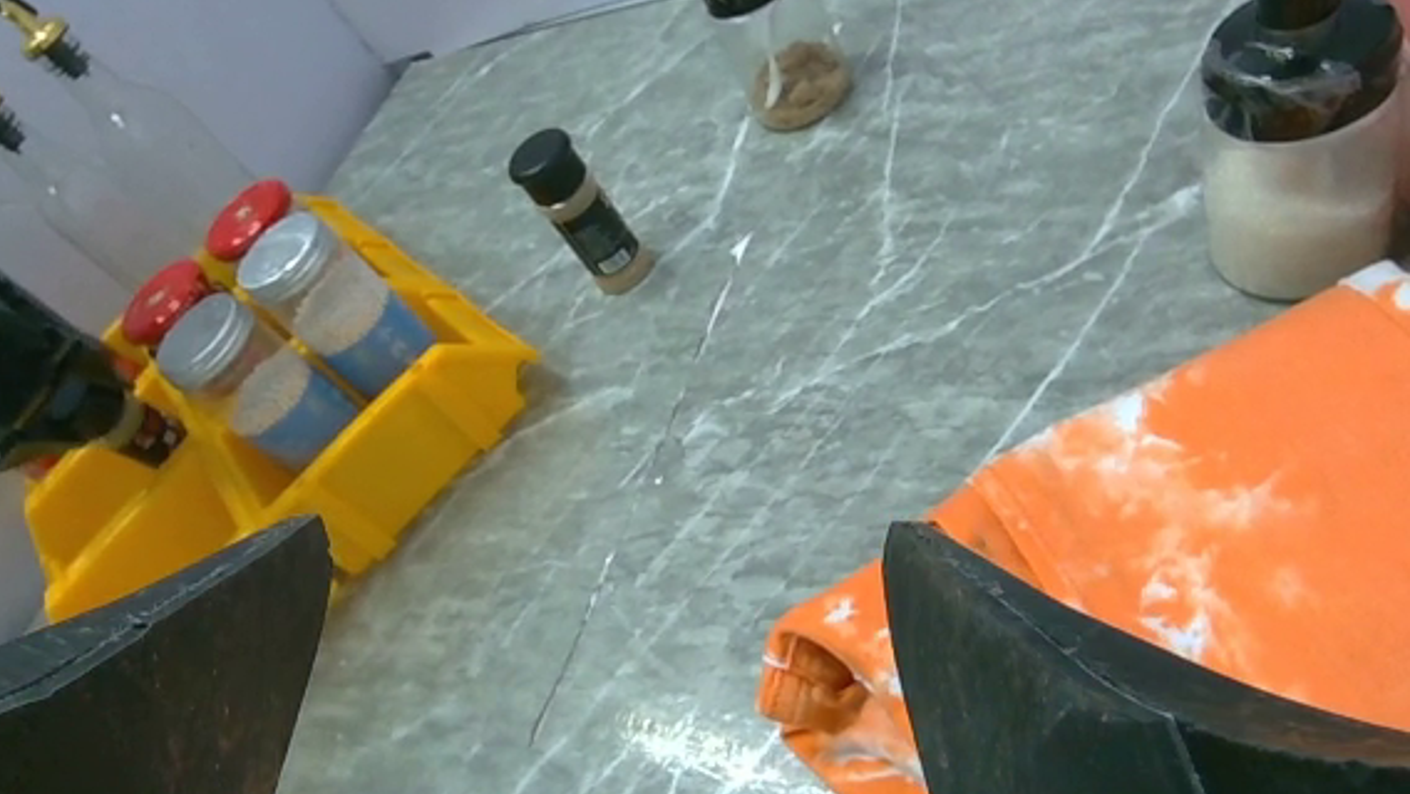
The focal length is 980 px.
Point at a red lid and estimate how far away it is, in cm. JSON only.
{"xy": [259, 204], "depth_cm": 62.0}
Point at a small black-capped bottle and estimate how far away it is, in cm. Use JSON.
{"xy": [547, 167], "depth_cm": 54.3}
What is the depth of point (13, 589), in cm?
78.5
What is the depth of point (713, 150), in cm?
65.3
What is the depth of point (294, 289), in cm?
52.2
